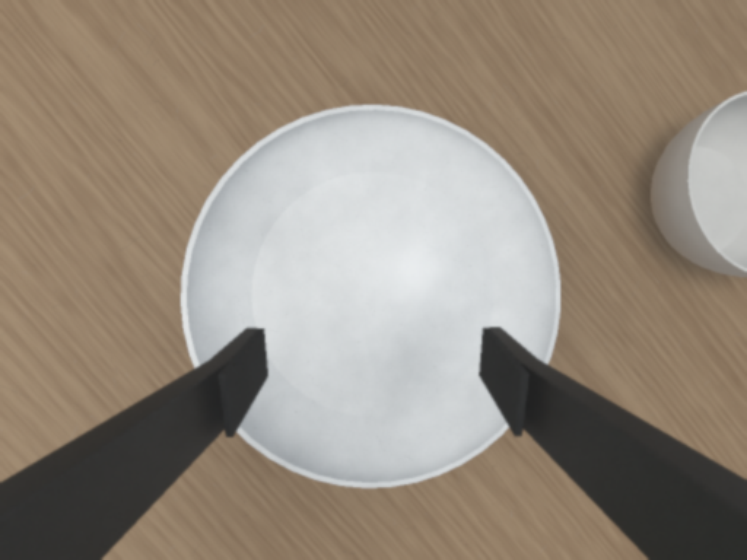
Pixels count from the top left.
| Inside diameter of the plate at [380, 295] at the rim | 21.3 cm |
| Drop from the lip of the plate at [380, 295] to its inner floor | 2.3 cm |
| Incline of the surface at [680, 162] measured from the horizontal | 88° |
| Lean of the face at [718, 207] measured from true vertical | 90° |
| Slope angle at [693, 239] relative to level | 86° |
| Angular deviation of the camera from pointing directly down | 7° |
